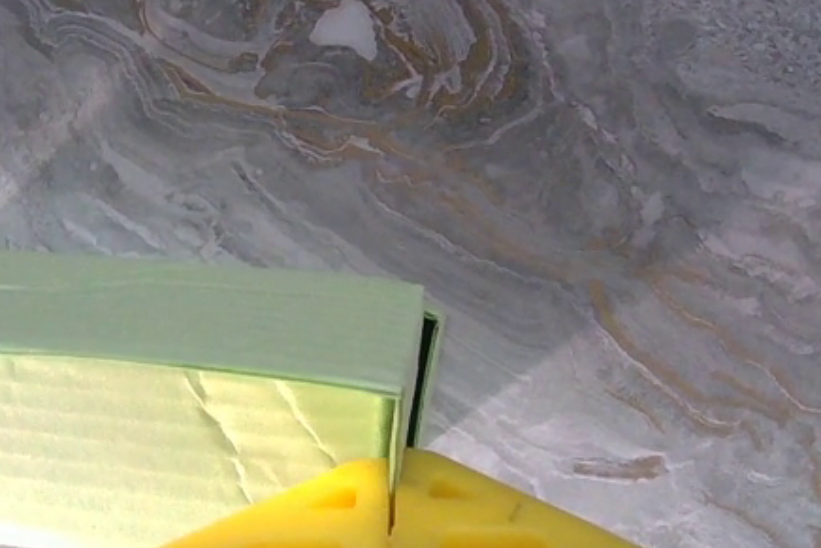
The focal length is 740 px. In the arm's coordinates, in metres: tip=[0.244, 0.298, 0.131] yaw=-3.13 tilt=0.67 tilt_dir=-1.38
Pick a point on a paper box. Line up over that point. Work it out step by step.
Paper box: pixel (83, 405)
Spot straight below the gripper: (446, 432)
Offset right in the picture: about -0.041 m
Offset up in the picture: about 0.011 m
Picture right, in the arm's axes = (cos(yaw), sin(yaw)) = (cos(-3.13), sin(-3.13)) = (-1.000, -0.012)
Picture up, in the arm's axes = (-sin(yaw), cos(yaw)) = (0.012, -1.000)
Move = offset right * picture right + offset up * picture up = -0.041 * (-1.000, -0.012) + 0.011 * (0.012, -1.000) = (0.041, -0.011) m
Goal = tip + move = (0.244, 0.298) + (0.041, -0.011) = (0.285, 0.287) m
Length of the move = sqrt(0.041^2 + (-0.011)^2) = 0.042 m
Lined up to begin with (within 0.02 m)? 0.042 >= 0.02, so no
